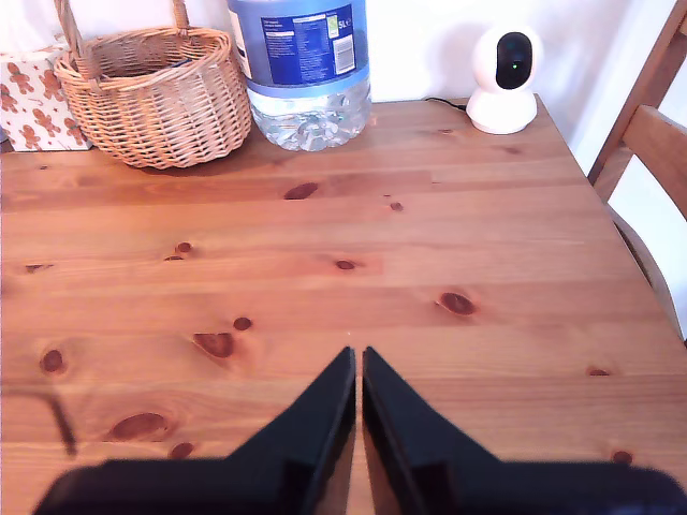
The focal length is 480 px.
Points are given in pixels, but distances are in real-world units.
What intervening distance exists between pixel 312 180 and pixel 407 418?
1.642 feet

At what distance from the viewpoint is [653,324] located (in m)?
0.373

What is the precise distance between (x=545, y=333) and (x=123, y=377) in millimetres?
325

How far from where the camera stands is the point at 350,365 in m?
0.118

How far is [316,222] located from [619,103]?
0.496 m

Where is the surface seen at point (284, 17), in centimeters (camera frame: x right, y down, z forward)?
(-6.8, -25.0, 50.2)

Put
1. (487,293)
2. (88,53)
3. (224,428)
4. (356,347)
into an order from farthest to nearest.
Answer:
(88,53), (487,293), (356,347), (224,428)

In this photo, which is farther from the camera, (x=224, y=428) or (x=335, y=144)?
(x=335, y=144)

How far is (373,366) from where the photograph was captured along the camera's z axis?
0.118 meters

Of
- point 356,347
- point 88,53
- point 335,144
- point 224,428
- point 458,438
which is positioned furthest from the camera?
point 335,144

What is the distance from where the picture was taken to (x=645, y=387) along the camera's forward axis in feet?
1.092

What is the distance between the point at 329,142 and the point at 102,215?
0.279 m

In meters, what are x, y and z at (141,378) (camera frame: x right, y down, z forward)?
(-0.160, 0.090, 0.373)

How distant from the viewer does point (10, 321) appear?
43.3 centimetres

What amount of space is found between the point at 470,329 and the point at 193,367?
0.714 ft

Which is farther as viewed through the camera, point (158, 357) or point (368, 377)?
point (158, 357)

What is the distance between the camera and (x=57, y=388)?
37.2 centimetres

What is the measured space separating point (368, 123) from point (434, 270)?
0.312m

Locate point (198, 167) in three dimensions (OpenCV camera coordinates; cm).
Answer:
(-19.3, -11.7, 61.6)

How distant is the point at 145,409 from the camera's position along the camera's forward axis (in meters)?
0.352

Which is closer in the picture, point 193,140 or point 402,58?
point 193,140

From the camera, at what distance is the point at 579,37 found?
64.1cm

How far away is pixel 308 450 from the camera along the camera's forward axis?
0.081 meters
